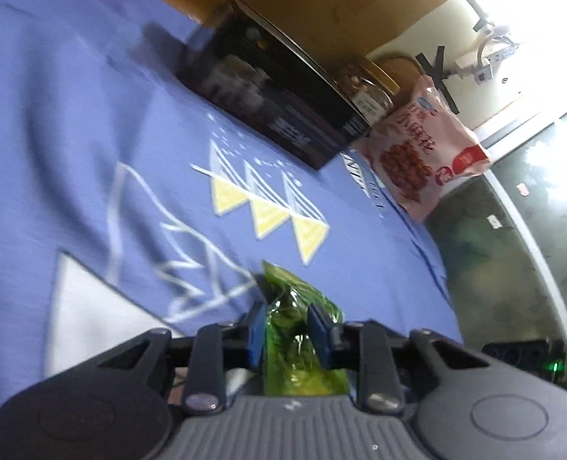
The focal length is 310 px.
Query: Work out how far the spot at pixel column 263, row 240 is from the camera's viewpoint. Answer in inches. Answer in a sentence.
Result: Relative to the camera, the spot at pixel column 263, row 240 sits at a depth of 7.9in.
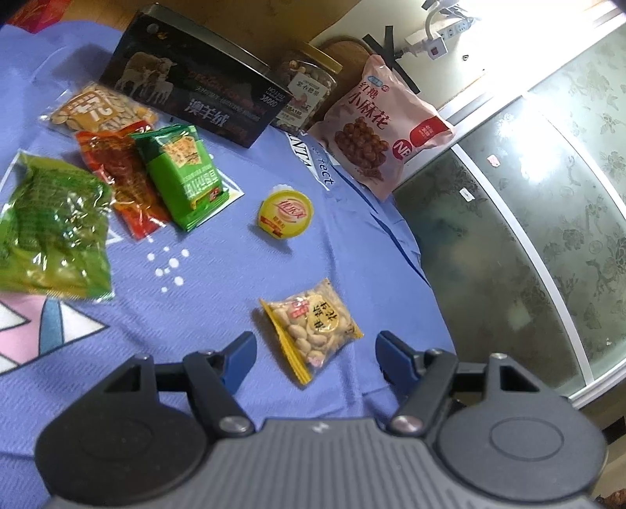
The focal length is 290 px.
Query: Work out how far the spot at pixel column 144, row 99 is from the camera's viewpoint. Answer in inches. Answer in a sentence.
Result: Relative to the camera, the spot at pixel column 144, row 99 sits at a depth of 8.1in.
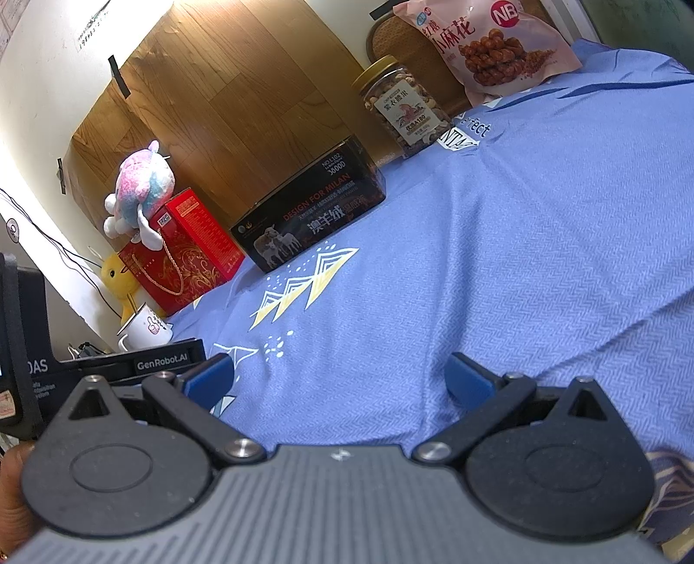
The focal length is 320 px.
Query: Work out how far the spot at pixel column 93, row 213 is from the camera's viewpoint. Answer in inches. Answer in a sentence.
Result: Relative to the camera, the spot at pixel column 93, row 213 sits at a depth of 25.7in.
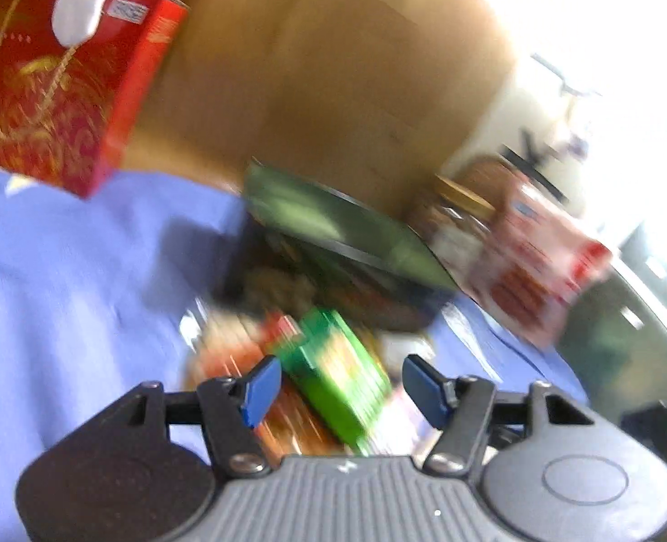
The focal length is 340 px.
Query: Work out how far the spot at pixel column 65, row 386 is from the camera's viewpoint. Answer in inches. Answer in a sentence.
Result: Relative to the camera, the spot at pixel column 65, row 386 sits at a depth of 4.8in.
